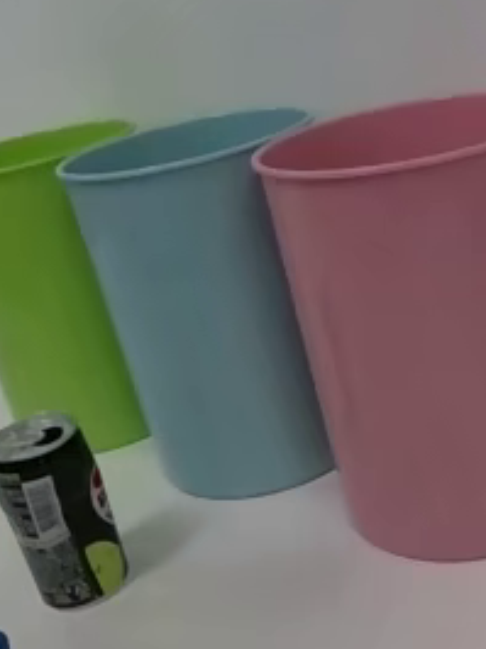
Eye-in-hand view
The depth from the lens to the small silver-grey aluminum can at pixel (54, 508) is 54 centimetres.
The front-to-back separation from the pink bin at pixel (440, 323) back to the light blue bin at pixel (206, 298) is 12 centimetres.
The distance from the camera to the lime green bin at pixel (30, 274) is 70 centimetres.
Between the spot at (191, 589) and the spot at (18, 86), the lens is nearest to the spot at (191, 589).
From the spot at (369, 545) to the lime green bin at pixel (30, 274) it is 31 centimetres.
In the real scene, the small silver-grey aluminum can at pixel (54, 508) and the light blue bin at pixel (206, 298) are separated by 15 centimetres, point to point.
